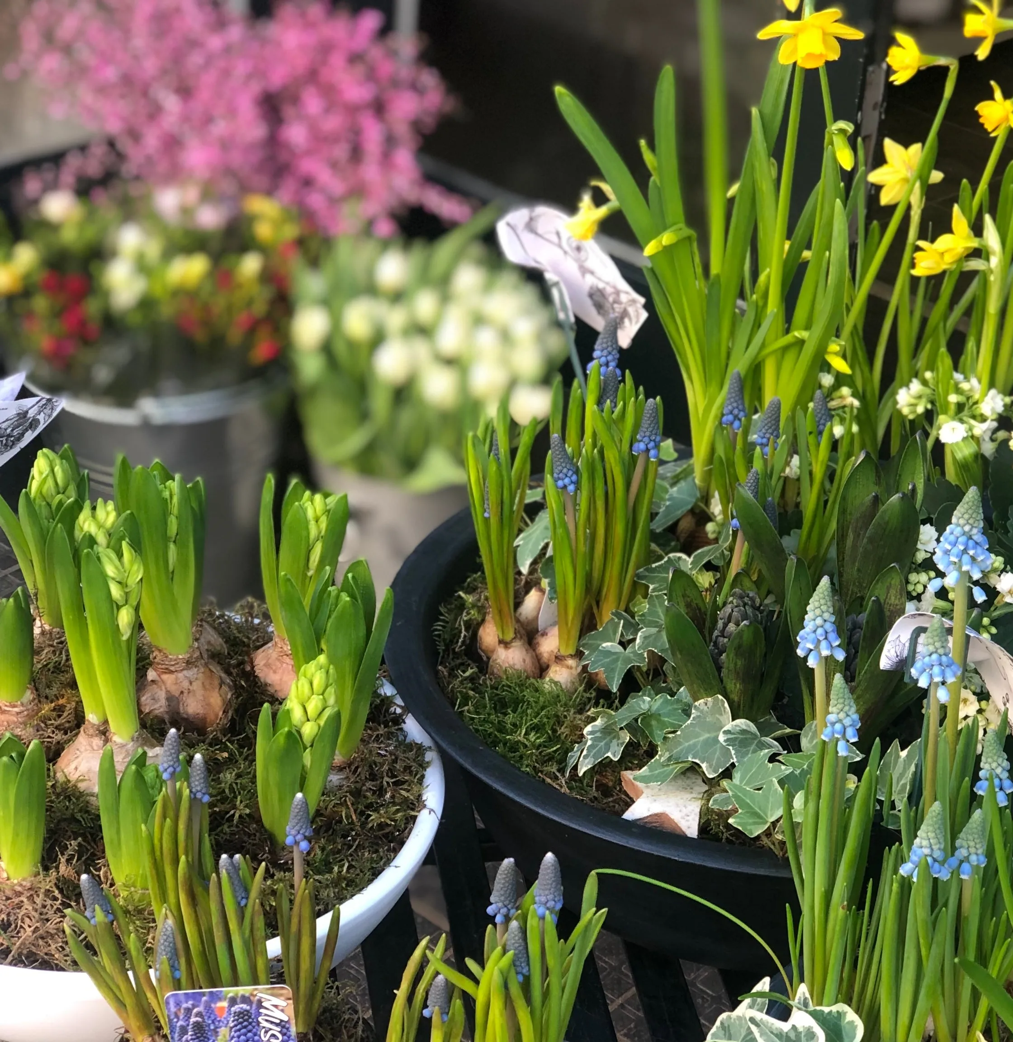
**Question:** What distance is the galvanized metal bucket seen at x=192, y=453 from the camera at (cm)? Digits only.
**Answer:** 198

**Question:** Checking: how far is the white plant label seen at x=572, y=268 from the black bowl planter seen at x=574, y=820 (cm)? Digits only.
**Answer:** 39

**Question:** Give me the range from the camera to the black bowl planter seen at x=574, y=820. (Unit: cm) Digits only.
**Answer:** 109

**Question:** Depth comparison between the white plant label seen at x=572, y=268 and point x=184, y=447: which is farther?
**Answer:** point x=184, y=447

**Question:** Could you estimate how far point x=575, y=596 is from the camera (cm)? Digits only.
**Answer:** 121

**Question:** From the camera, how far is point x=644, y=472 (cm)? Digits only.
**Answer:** 120

